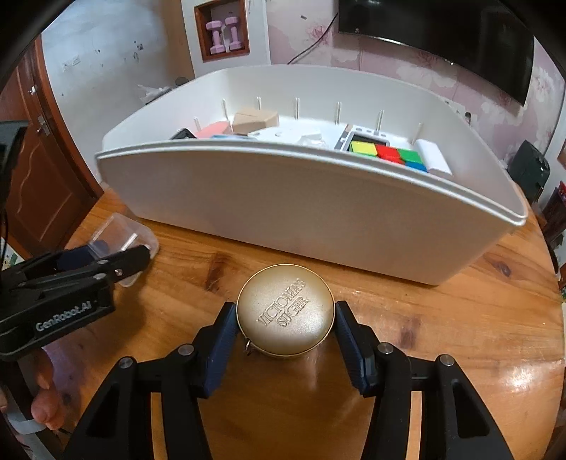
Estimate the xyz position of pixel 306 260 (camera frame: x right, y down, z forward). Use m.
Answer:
(0.014, 0.007, 0.145)

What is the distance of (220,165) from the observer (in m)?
0.090

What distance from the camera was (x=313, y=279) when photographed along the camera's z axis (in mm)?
115

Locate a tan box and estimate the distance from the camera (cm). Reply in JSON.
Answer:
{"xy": [255, 120], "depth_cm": 22.7}

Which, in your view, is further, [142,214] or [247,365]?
[142,214]

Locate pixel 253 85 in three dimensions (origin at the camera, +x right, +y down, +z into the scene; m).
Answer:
(-0.046, -0.232, 0.241)

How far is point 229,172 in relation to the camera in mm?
93

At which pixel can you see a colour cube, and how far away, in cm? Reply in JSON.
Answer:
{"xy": [386, 154], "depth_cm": 12.4}

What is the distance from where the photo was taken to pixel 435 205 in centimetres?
7.1

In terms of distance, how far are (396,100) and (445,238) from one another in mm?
228

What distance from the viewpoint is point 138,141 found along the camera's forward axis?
6.31 inches

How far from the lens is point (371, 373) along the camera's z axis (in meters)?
0.067

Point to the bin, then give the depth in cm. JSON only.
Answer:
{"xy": [283, 198], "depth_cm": 9.9}

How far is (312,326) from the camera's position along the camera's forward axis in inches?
4.02

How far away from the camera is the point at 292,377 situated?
4.11 inches

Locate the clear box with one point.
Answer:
(120, 230)

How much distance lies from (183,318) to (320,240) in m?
0.098

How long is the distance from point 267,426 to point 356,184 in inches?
4.93

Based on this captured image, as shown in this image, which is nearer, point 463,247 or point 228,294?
point 463,247

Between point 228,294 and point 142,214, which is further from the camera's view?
point 142,214

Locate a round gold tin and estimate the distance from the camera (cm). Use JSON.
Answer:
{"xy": [285, 315], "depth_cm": 10.4}

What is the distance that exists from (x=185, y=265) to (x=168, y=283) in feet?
0.060
